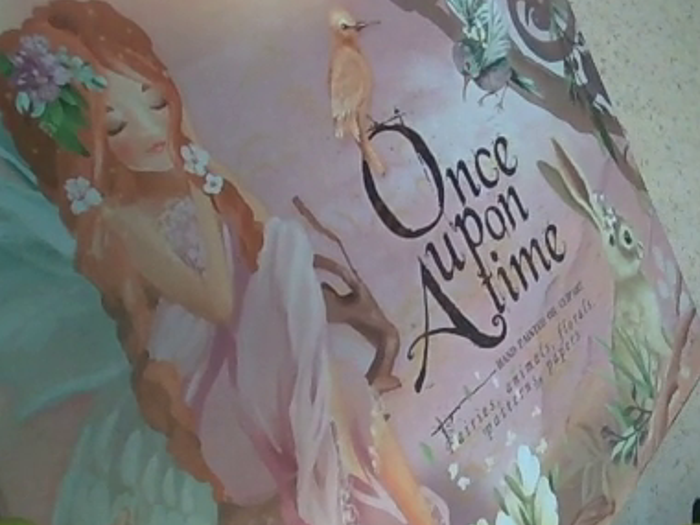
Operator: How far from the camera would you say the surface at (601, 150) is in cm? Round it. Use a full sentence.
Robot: The surface at (601, 150) lies at roughly 23 cm from the camera.
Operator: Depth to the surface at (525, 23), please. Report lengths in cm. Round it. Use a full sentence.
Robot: The camera is separated from the surface at (525, 23) by 22 cm.
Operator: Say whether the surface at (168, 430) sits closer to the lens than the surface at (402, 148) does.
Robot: yep
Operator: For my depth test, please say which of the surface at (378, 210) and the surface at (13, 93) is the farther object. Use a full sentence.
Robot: Of the surface at (378, 210) and the surface at (13, 93), the camera is farther from the surface at (378, 210).
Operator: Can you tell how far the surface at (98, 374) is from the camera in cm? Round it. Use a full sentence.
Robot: The surface at (98, 374) appears at a camera distance of 11 cm.
